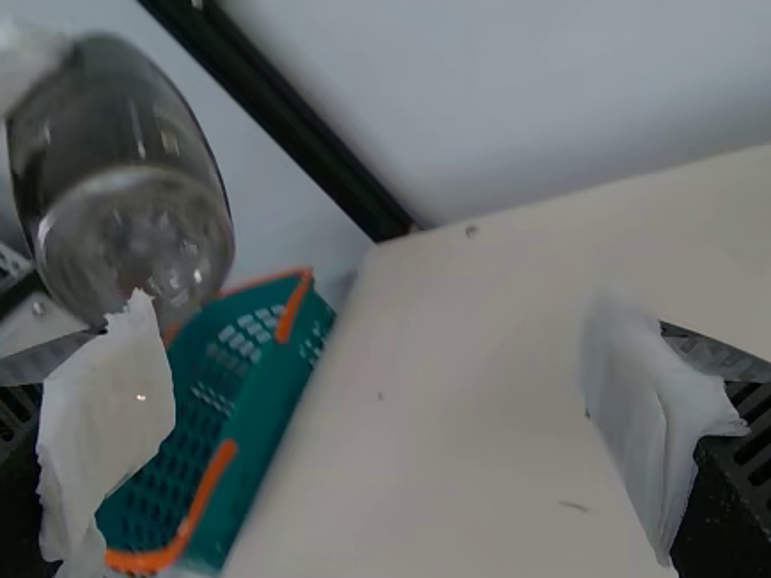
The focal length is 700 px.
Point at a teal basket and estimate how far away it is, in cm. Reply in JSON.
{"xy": [243, 344], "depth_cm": 100.5}
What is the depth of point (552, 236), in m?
0.658
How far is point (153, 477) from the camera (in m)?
0.890
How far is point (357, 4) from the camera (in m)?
0.633
